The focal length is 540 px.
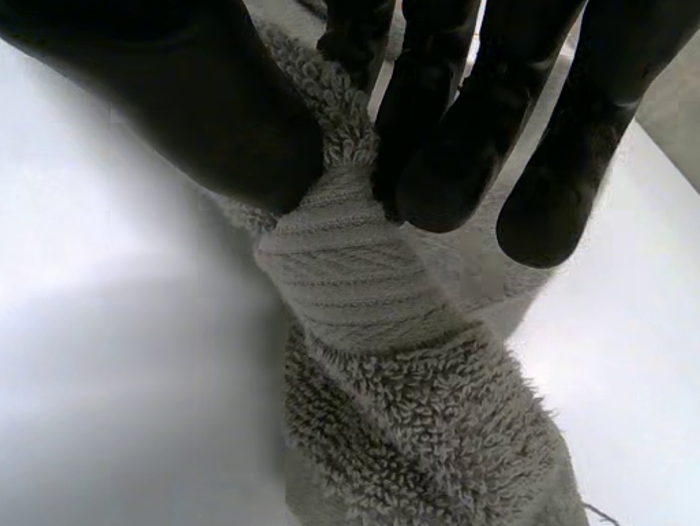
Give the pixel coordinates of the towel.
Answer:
[400,413]

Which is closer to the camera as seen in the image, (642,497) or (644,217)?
(642,497)

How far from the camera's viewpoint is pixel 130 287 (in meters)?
0.19

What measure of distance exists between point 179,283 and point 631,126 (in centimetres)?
58.1

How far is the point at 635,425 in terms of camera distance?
0.941ft

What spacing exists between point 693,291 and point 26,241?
1.480ft

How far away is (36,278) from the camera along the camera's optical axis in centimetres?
18.1

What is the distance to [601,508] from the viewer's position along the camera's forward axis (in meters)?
0.25

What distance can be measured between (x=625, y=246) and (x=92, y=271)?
1.211 ft

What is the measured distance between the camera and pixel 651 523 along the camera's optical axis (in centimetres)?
25.1

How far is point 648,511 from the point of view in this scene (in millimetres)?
255

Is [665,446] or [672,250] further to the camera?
[672,250]

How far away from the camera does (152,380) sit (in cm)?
17.9

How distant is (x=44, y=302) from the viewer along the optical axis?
0.18 m

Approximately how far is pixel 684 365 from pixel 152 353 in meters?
0.33

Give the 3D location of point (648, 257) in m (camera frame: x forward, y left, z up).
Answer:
(0.412, -0.234, 0.004)

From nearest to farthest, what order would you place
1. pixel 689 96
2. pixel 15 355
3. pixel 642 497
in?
pixel 15 355 < pixel 642 497 < pixel 689 96

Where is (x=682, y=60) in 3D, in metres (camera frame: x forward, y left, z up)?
(0.587, -0.372, 0.226)
